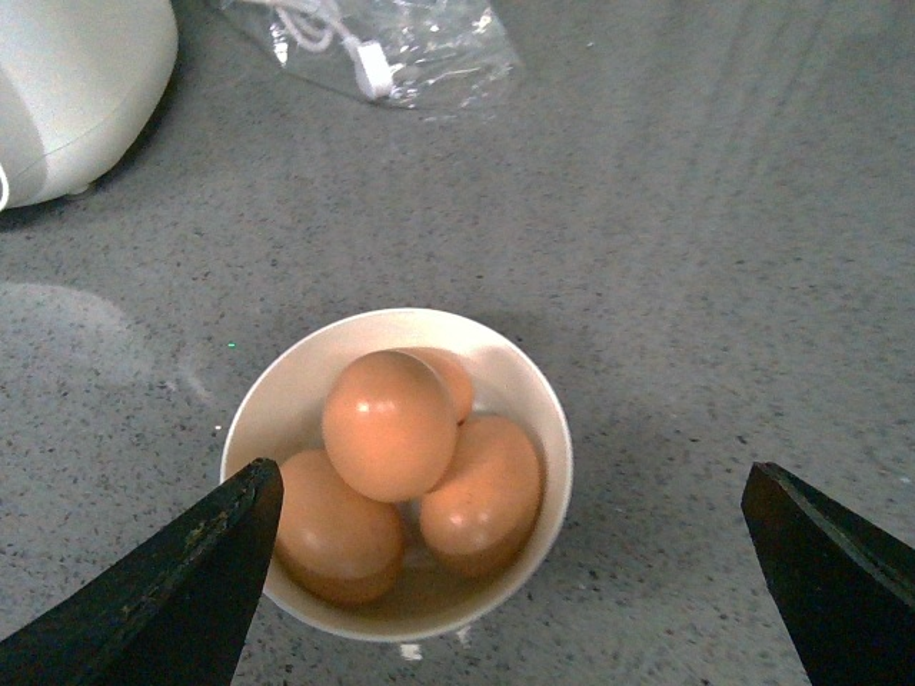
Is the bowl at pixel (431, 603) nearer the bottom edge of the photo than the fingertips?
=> Yes.
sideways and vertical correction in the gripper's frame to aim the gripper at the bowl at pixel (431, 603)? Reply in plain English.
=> Go 17mm to the left and 92mm down.
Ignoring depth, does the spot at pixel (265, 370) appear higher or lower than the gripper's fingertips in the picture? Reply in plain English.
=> In the picture, the spot at pixel (265, 370) appears higher than the gripper's fingertips.
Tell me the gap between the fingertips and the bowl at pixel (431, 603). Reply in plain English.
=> Around 103mm, I'd say.
